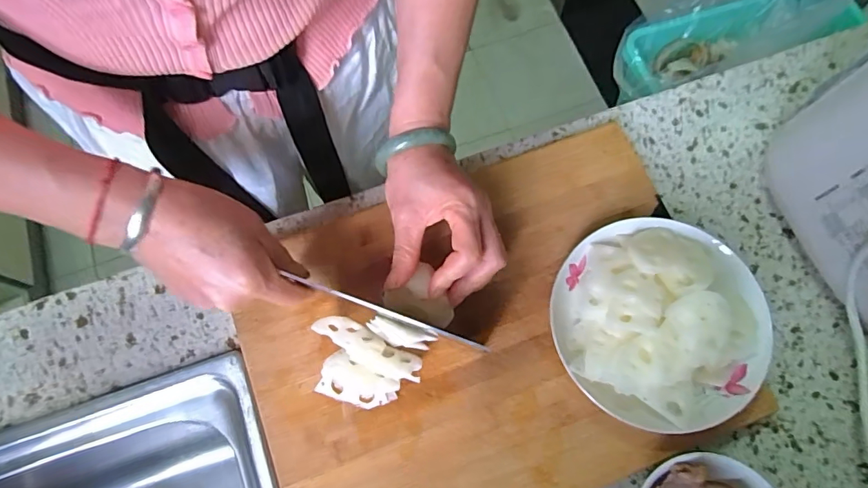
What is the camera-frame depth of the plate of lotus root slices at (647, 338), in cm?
37.5
